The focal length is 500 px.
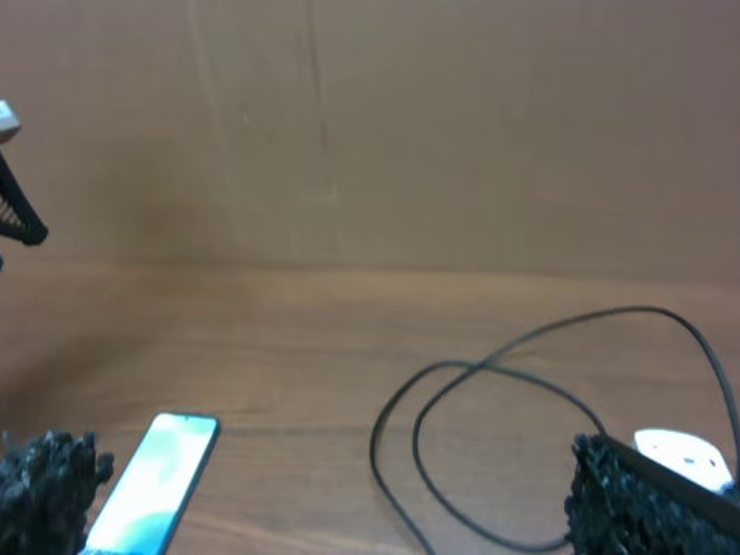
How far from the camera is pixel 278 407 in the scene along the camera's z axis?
1.733 feet

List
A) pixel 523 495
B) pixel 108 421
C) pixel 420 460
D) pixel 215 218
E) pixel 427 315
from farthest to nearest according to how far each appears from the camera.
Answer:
pixel 215 218 > pixel 427 315 > pixel 108 421 > pixel 420 460 > pixel 523 495

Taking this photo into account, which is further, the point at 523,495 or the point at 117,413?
the point at 117,413

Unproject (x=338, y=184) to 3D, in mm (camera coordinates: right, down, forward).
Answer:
(-42, -120, 645)

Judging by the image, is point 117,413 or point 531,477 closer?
point 531,477

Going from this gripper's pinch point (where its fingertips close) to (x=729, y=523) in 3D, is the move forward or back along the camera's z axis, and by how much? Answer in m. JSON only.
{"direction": "back", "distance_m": 0.031}

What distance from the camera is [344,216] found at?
67.2 centimetres

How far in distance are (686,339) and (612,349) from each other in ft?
0.26

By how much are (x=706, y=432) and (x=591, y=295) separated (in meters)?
0.20

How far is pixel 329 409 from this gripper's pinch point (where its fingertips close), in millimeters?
442

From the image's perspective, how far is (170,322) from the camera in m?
0.66

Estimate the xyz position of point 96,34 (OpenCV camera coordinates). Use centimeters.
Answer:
(-33.2, -29.5, 58.1)

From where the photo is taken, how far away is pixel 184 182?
68.3cm

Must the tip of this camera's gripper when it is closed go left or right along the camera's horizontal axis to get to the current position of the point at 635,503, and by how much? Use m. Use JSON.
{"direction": "right", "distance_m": 0.047}

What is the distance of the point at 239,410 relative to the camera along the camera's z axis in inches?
20.86

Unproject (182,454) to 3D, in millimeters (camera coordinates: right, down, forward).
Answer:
(-184, 174, 481)

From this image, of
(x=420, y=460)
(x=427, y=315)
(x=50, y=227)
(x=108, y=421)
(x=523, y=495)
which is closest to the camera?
(x=523, y=495)

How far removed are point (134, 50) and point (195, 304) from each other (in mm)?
331

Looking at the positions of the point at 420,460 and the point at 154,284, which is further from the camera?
the point at 154,284

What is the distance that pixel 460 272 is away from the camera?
68.7 centimetres

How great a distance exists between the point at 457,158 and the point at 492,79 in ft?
0.31

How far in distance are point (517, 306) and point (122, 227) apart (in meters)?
0.59

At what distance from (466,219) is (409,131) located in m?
0.14

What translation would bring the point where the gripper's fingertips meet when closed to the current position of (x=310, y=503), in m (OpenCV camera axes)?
(-0.047, 0.167, 0.348)

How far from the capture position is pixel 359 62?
554mm

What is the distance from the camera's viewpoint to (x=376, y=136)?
0.60 meters

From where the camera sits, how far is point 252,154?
64.0 centimetres
